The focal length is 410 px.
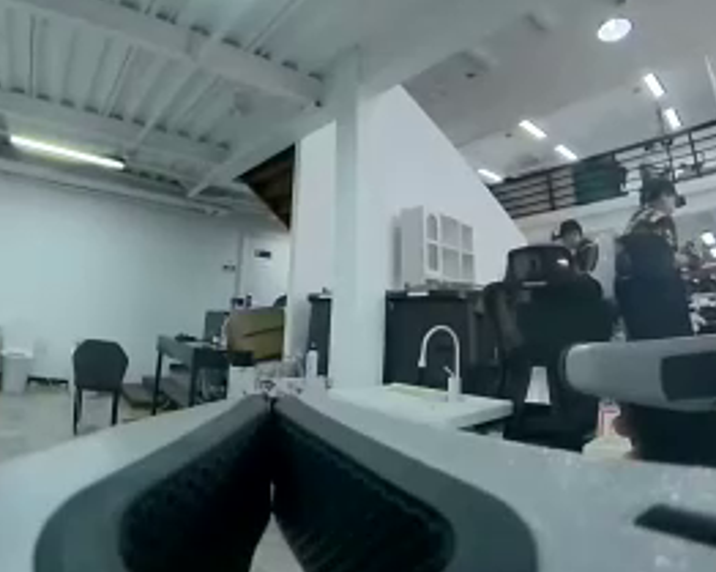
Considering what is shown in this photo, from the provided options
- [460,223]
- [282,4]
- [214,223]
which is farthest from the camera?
[214,223]

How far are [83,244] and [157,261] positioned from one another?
36.42 inches

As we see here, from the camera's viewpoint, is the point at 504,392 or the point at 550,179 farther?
the point at 550,179

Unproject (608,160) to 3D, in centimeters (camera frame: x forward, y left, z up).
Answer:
(560.3, -368.4, 164.3)

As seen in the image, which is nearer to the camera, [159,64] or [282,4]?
[282,4]

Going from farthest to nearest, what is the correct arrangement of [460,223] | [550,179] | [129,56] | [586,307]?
[550,179] → [460,223] → [129,56] → [586,307]

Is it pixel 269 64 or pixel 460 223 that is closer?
pixel 269 64

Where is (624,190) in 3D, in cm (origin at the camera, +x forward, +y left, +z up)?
(543.7, -376.5, 116.6)

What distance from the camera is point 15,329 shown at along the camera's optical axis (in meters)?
3.542

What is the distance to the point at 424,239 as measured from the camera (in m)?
3.866

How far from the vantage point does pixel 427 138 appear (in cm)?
441.5

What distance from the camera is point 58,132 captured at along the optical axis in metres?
3.174

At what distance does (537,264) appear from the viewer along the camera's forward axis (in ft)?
5.848

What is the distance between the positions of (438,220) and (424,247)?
45.5 centimetres

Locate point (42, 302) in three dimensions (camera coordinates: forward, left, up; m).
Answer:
(3.734, 3.407, -0.328)

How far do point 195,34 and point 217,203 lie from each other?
2824 mm

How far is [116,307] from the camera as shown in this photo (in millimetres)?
4317

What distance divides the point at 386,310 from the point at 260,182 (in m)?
2.370

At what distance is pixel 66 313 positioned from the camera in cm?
393.5

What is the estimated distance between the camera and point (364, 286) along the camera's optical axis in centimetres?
242.6

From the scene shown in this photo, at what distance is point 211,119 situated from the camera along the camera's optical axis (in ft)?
10.999

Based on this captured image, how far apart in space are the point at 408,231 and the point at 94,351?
2926 millimetres

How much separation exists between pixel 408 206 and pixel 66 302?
12.653ft
